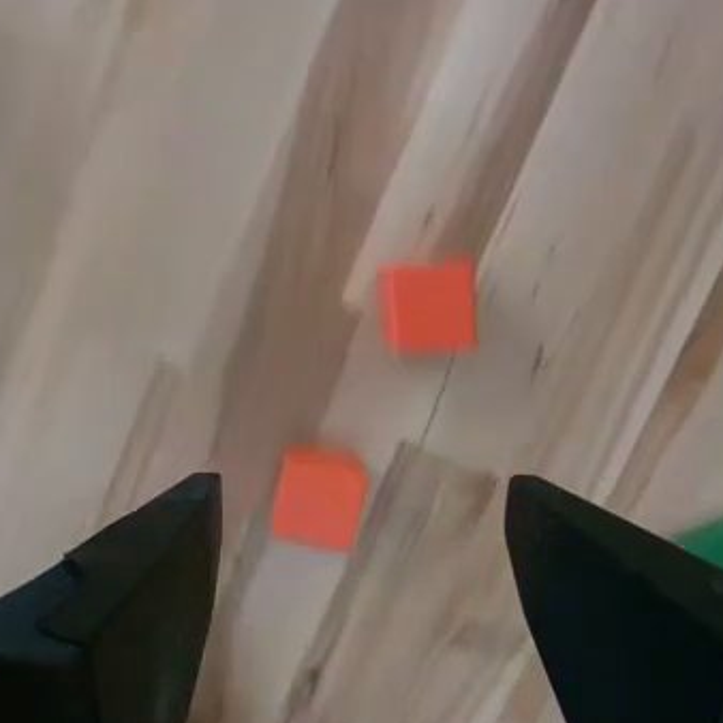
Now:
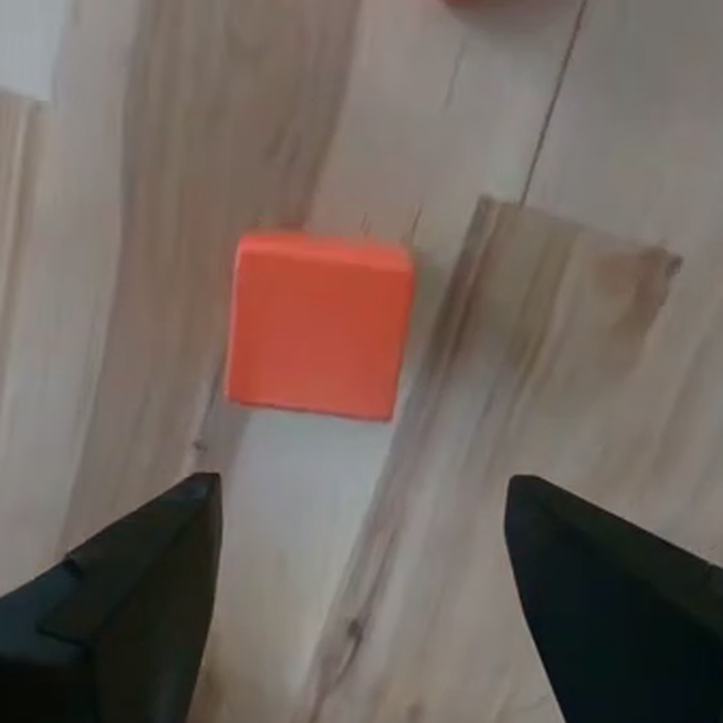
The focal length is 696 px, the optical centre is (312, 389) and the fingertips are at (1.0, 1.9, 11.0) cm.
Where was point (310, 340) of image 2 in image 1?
[316, 508]
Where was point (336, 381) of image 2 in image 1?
[323, 527]
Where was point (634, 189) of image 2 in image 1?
[476, 444]
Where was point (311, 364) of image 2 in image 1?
[315, 520]
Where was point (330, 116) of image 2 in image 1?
[330, 393]
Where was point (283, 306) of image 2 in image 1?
[304, 491]
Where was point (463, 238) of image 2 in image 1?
[390, 460]
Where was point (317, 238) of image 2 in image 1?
[319, 453]
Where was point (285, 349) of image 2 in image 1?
[303, 512]
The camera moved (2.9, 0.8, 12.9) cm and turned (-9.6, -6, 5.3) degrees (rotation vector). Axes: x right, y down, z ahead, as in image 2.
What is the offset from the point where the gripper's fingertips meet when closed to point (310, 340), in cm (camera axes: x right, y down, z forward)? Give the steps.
In image 1: (316, 508)
Lens distortion: small
With the camera's turn undone = (316, 508) rotated by (9.6, 6, -5.3) degrees = (394, 386)
Disparity in x = 394 − 310 = 84 px
Pixels from centre = 394 − 312 = 82 px
Depth = (focal length × move right − pixels from centre × move ahead) / disparity = (696 × 2.9 − 82 × 12.9) / 84 = (2018.4 − 1057.8) / 84 = 960.6 / 84 = 11.4 cm
Right of the camera = (x − centre x) × depth / focal length = (310 − 312) × 11.4 / 696 = 0.0 cm
Down from the camera = (y − centre y) × depth / focal length = (340 − 389) × 11.4 / 696 = -0.8 cm
Offset = (right, down, depth) − fingertips = (0.0, -0.8, 11.4) − (1.0, 1.9, 11.0) = (-1.0, -2.7, 0.4) cm
Between the fingers? no
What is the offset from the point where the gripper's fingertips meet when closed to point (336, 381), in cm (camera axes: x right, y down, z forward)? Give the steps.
In image 1: (323, 527)
Lens distortion: small
With the camera's turn undone = (323, 527) rotated by (9.6, 6, -5.3) degrees = (403, 404)
Disparity in x = 403 − 336 = 67 px
Pixels from centre = 403 − 312 = 91 px
Depth = (focal length × move right − pixels from centre × move ahead) / disparity = (696 × 2.9 − 91 × 12.9) / 67 = (2018.4 − 1173.9) / 67 = 844.5 / 67 = 12.6 cm
Right of the camera = (x − centre x) × depth / focal length = (336 − 312) × 12.6 / 696 = 0.4 cm
Down from the camera = (y − centre y) × depth / focal length = (381 − 389) × 12.6 / 696 = -0.1 cm
Offset = (right, down, depth) − fingertips = (0.4, -0.1, 12.6) − (1.0, 1.9, 11.0) = (-0.6, -2.0, 1.6) cm
Between the fingers? no
